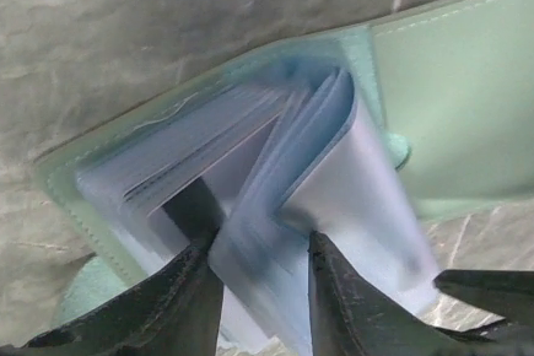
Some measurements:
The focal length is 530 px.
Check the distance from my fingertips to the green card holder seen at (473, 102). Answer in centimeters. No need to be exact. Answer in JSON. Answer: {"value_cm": 10}
